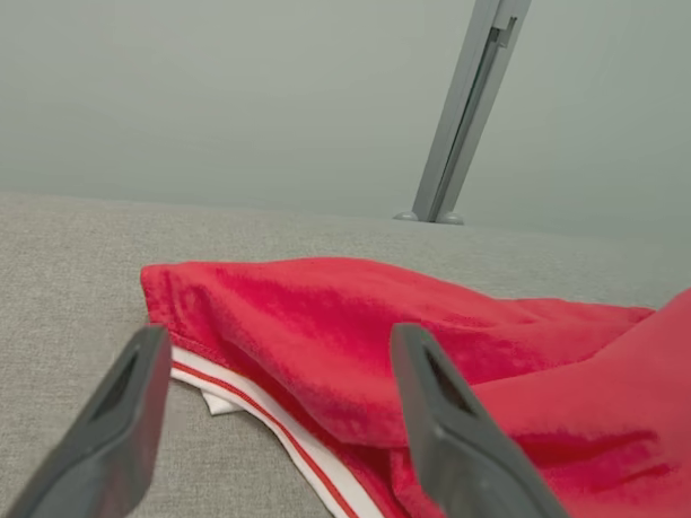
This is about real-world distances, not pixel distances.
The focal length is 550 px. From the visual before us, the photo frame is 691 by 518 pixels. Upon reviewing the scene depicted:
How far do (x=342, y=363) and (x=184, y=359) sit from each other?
0.242ft

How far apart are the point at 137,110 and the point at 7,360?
0.461 m

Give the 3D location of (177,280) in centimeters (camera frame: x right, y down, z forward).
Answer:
(-7.9, 1.0, 25.4)

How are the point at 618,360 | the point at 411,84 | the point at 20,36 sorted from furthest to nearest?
1. the point at 411,84
2. the point at 20,36
3. the point at 618,360

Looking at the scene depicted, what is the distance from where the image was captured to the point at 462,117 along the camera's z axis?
0.737m

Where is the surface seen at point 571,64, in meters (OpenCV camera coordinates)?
(0.278, -0.239, 0.723)

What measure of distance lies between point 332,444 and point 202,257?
0.168 m

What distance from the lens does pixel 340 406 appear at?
0.215m

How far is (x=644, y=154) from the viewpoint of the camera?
80.3 centimetres

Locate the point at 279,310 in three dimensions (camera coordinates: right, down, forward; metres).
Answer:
(-0.031, 0.024, 0.254)

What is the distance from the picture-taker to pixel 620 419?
21.7 cm

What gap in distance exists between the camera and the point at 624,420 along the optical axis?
0.714 feet

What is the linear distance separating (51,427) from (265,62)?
517 mm

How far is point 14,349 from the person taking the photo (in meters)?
0.246

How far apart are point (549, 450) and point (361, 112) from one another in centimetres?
54.8

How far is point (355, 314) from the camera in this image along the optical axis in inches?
9.90

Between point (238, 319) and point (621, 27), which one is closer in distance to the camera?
point (238, 319)

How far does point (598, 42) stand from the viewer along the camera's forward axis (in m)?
0.713

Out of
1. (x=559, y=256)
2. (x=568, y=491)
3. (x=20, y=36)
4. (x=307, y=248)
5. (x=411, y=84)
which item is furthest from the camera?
(x=411, y=84)

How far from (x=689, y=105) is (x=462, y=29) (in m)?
0.339

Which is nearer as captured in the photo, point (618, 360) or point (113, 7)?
point (618, 360)

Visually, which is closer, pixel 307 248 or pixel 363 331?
pixel 363 331

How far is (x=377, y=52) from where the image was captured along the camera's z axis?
66.1cm
